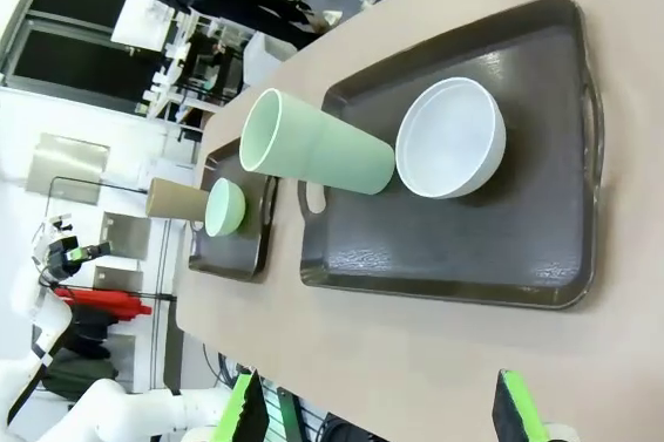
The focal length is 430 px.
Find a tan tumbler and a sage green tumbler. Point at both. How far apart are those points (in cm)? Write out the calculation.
Tan tumbler: at (171, 199), depth: about 81.1 cm
Sage green tumbler: at (291, 140), depth: about 38.5 cm
Offset in the image plane: about 33.5 cm
Depth offset = 81.1 - 38.5 = 42.6 cm
Total distance = sqrt(offset in the image plane^2 + depth offset^2) = sqrt(33.5^2 + 42.6^2) = 54.2 cm
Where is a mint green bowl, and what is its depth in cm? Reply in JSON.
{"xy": [225, 204], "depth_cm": 72.5}
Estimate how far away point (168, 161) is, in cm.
363.4
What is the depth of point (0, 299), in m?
2.825
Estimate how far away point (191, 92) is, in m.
2.662
